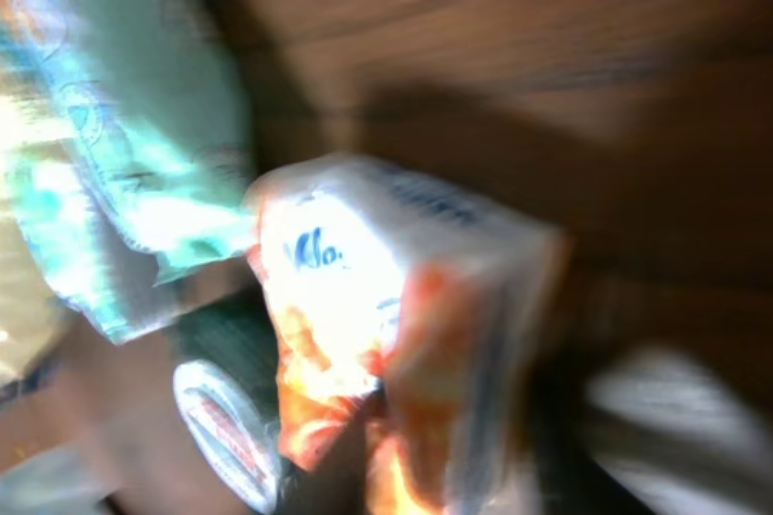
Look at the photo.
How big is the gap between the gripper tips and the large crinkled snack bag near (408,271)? Looks like 42 mm.
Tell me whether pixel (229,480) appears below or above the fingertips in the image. Pixel (229,480) appears below the fingertips in the image.
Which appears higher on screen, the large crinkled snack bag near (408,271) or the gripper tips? The large crinkled snack bag near (408,271) is higher in the shot.
